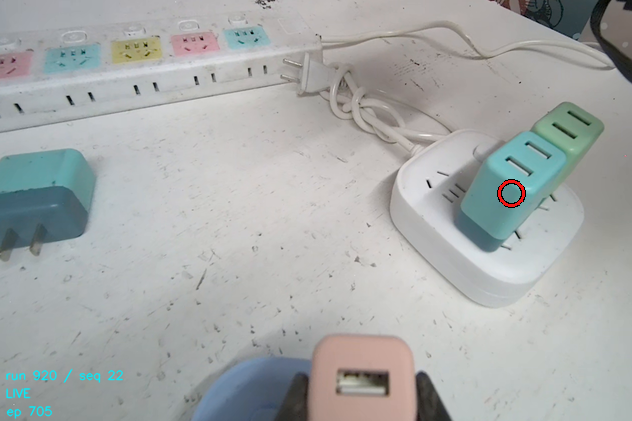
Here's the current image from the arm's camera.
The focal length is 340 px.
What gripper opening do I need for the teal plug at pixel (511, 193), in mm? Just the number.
30
